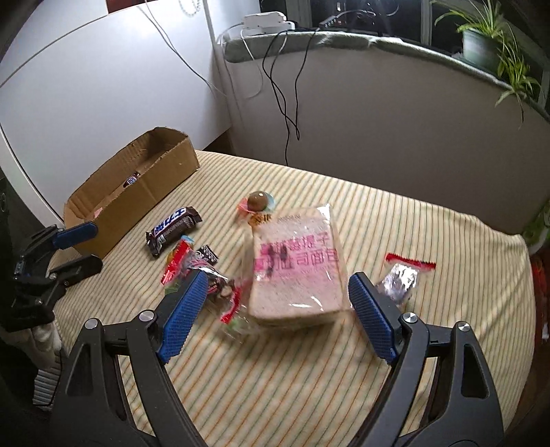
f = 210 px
Is the cloth seen at (447, 241) nearer the camera than pixel (396, 149), or is it the reverse? Tell me briefly.
Answer:
The cloth seen at (447, 241) is closer.
So how far is the round chocolate seen at (259, 201) from the silver packet seen at (400, 279)? Answer in centimeters. Tell me briefly.
Answer:
Around 18.0 cm, point to point.
How far away from the viewer does the bagged bread loaf seen at (296, 265) sit? Answer in centimeters. Tell me briefly.
Answer:
Around 17.3 cm.
How far is the round chocolate seen at (259, 201) from where the picture was taken? Answer in centimeters. Tell me briefly.
Answer:
25.8 cm.
If you stretched a string from the box seen at (138, 199) straight to pixel (309, 310), how long would it be? Answer in centimeters. Tell me briefly.
Answer:
27.1 cm or so.
How far away from the viewer does the silver packet seen at (400, 279) sit? Answer in centimeters. Tell me briefly.
Answer:
I'd estimate 15.1 cm.
How far from the camera would you say pixel (309, 310) is? Answer in centimeters. Tell me briefly.
Answer:
Around 15.1 cm.
